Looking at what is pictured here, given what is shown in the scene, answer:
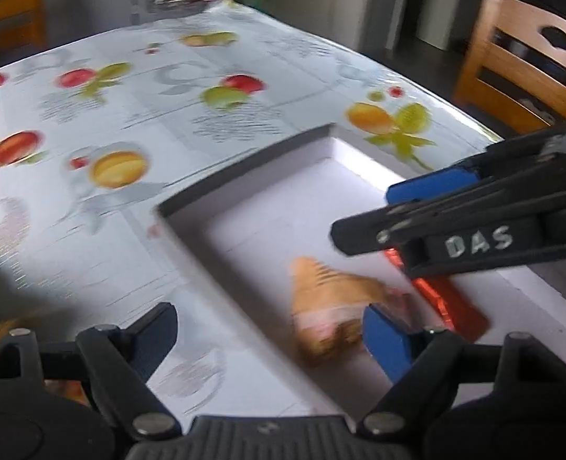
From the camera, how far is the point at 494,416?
58 mm

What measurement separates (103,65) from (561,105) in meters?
1.002

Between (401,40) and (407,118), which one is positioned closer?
(407,118)

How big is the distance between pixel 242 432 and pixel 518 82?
107.6 centimetres

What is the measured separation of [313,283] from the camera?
226 mm

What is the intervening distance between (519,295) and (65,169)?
422 mm

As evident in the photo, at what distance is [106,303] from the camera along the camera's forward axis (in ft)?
0.801

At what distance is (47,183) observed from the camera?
1.031 feet

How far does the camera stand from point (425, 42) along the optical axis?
3.063 metres

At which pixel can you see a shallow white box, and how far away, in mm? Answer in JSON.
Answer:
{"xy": [328, 152], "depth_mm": 367}

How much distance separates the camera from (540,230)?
9.3cm

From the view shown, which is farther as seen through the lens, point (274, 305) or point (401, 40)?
point (401, 40)

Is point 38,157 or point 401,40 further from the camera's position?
point 401,40

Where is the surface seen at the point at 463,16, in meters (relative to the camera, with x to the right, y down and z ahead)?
(1.666, -1.906, 2.862)

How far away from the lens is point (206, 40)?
1.848 ft

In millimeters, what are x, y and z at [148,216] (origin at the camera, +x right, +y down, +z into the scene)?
(-109, -10, 302)

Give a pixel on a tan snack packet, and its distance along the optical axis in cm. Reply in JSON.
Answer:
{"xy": [331, 296], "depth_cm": 21.8}

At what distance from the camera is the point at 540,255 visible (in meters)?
0.096

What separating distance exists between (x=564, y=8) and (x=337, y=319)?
13.637 ft

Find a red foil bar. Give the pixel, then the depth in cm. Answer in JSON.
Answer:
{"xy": [451, 304], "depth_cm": 26.0}
